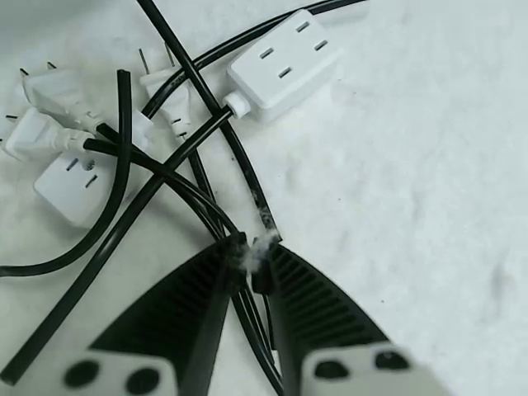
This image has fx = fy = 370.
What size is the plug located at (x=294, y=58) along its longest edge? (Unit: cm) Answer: 5.4
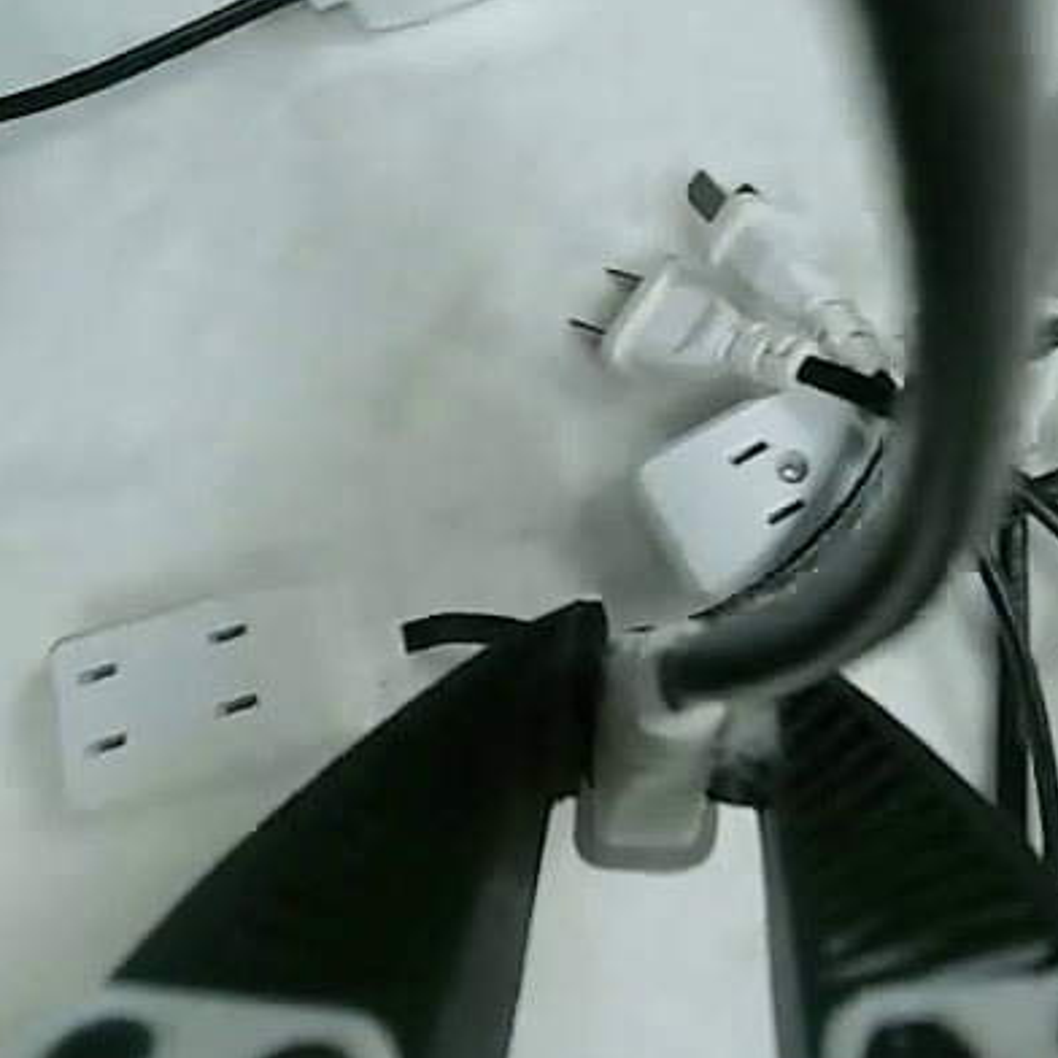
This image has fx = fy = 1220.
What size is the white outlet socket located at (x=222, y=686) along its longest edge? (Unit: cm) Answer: 5.1
